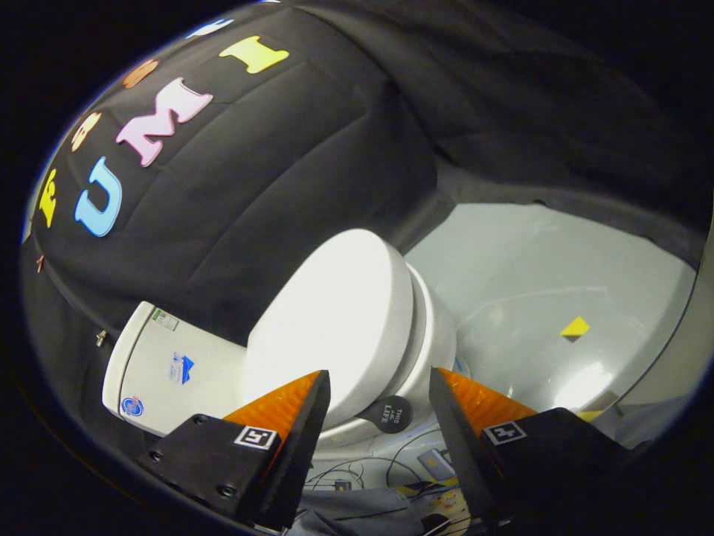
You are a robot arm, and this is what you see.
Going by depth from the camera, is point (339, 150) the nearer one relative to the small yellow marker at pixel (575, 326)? Nope
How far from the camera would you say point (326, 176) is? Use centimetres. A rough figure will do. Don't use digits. Seventy-seven centimetres
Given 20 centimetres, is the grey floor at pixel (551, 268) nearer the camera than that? Nope
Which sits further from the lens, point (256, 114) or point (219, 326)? Point (219, 326)
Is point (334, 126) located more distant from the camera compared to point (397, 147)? Nope
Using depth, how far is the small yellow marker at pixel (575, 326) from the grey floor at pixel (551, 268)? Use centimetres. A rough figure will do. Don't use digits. Eighteen centimetres
